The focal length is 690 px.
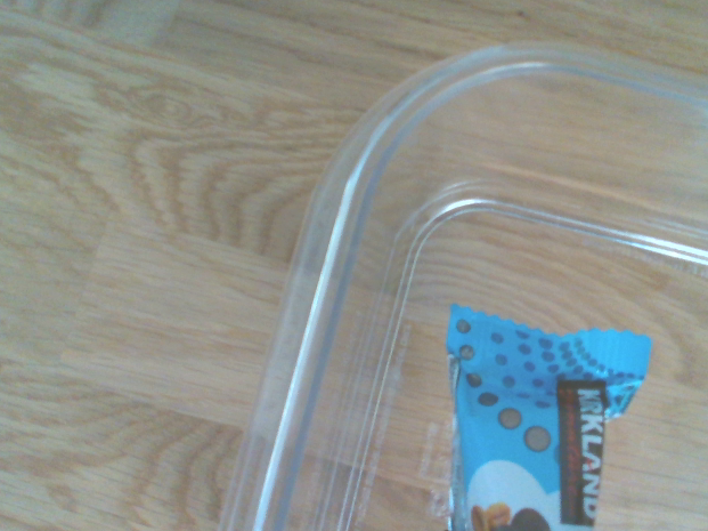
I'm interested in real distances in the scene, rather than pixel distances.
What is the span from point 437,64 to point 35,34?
126 mm

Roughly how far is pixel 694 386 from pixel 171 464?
0.16 meters

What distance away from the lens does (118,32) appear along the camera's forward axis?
218mm

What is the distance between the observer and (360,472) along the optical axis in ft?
0.68

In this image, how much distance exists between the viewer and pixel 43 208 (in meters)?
0.21

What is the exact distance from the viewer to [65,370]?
0.21 metres

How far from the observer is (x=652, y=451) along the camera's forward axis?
0.675 ft

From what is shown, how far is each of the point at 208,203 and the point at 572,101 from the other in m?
0.12

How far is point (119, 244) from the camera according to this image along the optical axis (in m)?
0.21

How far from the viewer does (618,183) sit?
0.21 m

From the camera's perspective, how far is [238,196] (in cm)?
21.3

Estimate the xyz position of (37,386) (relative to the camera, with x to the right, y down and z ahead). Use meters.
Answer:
(-0.094, 0.036, 0.209)

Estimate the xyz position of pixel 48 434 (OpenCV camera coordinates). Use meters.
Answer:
(-0.090, 0.050, 0.208)

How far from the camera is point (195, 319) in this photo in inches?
8.27

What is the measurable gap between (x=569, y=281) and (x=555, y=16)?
3.27 inches

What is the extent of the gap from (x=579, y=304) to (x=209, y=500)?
12.5cm

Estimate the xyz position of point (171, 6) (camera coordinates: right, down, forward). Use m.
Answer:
(-0.057, -0.082, 0.219)
